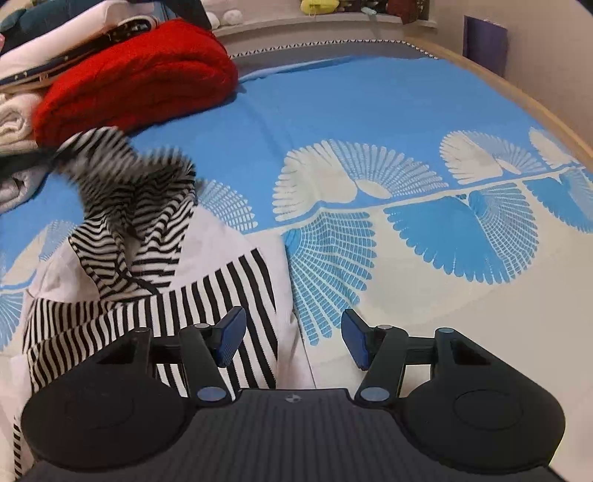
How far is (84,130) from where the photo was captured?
1.740ft

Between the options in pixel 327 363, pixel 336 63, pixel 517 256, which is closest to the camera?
pixel 327 363

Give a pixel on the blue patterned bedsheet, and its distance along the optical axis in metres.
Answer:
(370,110), 0.524 metres

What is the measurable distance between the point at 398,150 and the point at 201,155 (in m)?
0.360

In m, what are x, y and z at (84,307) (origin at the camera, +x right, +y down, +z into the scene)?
(-0.282, 0.082, 0.293)

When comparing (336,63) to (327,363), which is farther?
(336,63)

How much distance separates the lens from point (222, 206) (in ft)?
1.289

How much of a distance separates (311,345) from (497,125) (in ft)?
2.096

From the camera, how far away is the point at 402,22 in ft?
2.873

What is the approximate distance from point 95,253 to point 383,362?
43.3 cm

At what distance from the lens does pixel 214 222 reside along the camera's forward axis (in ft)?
1.142

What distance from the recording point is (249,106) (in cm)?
59.4

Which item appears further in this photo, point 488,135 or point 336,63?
point 336,63

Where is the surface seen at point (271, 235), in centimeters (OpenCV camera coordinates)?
(-2.6, -1.5, 34.8)

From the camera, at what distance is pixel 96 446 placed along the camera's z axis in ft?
0.106

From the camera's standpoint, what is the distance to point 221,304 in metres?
0.274

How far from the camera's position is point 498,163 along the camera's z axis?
39.5 centimetres

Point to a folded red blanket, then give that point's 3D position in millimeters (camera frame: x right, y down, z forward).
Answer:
(136, 75), at (-353, -392, 466)

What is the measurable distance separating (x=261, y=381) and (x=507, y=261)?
0.326m
